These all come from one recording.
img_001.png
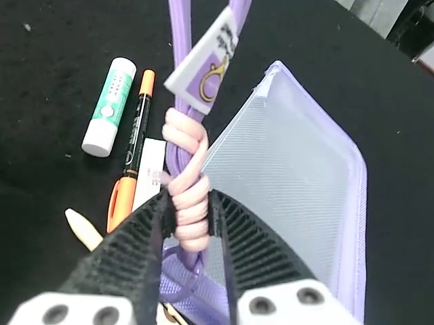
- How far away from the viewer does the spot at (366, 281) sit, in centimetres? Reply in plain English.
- I'd say 23.8 centimeters.
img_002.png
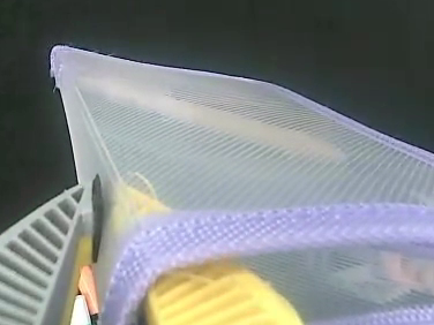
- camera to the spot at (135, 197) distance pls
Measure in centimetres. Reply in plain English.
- The depth is 12.0 centimeters.
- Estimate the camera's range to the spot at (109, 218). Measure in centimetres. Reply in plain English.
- Around 12.3 centimeters.
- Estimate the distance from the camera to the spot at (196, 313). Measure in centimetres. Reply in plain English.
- I'd estimate 9.3 centimeters.
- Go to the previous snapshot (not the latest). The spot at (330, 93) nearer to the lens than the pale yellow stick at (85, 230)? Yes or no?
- no
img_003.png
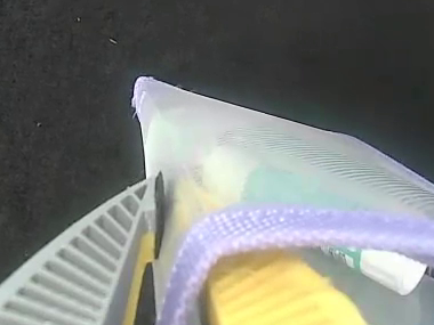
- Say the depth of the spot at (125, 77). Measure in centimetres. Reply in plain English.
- It's roughly 27.5 centimeters from the lens.
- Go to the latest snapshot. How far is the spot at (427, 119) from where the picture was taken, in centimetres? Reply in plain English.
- Maybe 31.4 centimeters.
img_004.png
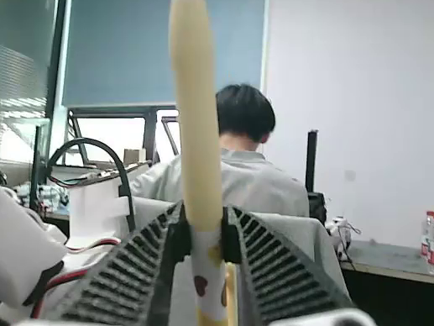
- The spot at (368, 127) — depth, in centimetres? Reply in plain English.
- Around 182.9 centimeters.
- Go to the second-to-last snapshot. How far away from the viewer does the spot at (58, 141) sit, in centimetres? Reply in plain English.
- Estimated at 27.1 centimeters.
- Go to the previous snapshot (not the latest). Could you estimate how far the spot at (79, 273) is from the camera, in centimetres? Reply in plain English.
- About 10.1 centimeters.
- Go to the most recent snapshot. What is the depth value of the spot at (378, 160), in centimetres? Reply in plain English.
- It's 180.0 centimeters away.
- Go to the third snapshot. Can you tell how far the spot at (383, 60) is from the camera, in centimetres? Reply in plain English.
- It's 30.5 centimeters away.
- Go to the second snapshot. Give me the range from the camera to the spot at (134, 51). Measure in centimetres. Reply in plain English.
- About 29.6 centimeters.
